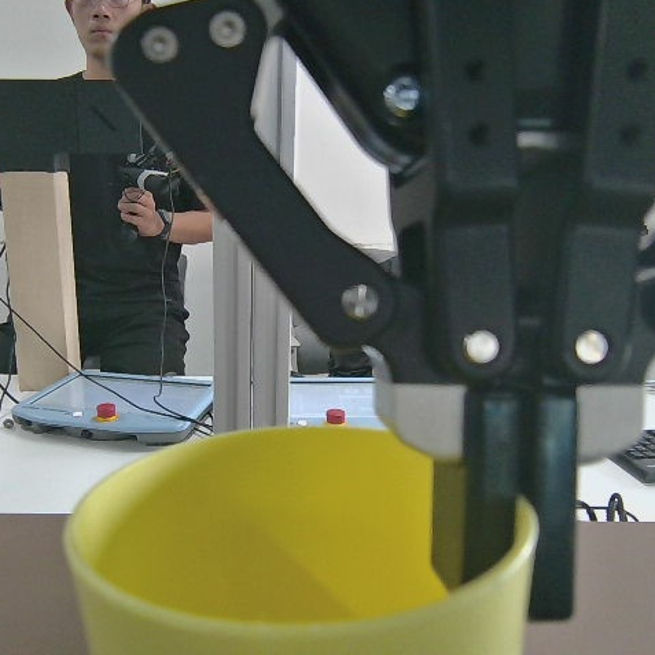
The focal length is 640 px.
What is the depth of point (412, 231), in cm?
12.0
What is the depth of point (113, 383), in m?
1.139
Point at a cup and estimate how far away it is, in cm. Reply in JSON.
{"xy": [273, 541], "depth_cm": 14.9}
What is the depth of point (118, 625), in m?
0.089
